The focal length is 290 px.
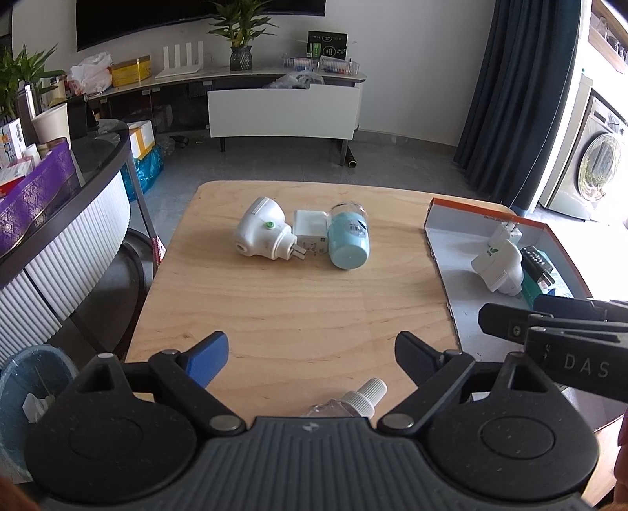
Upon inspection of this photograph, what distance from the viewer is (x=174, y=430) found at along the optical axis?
0.174 ft

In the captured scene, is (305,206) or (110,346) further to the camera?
(110,346)

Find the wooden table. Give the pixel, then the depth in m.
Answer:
(275, 307), 0.277 m

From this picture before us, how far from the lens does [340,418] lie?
0.201 ft

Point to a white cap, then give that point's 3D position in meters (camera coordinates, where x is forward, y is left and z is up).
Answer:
(353, 403), at (0.188, -0.029, -0.094)

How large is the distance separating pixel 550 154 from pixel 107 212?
5.134ft

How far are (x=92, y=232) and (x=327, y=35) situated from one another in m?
1.311

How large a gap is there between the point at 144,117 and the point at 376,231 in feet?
4.239

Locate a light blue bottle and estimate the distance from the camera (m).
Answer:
(348, 242), 0.291 m

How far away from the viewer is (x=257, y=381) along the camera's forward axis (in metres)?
0.223

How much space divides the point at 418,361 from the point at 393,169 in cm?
141.0

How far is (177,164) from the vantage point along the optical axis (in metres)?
1.254

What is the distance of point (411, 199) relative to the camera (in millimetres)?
441

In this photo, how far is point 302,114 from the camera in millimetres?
1035

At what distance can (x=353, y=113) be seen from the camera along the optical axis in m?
1.036

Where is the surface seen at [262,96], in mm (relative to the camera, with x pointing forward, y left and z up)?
(965, 192, 653)

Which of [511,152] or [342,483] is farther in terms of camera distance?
[511,152]

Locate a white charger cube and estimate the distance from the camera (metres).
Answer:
(310,232), 0.321 metres

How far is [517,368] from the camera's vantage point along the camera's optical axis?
76 mm

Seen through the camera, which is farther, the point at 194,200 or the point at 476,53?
the point at 476,53

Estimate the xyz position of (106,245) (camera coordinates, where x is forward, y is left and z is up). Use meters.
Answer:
(0.465, 0.401, 0.046)

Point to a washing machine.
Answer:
(589, 165)

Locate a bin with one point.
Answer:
(31,385)
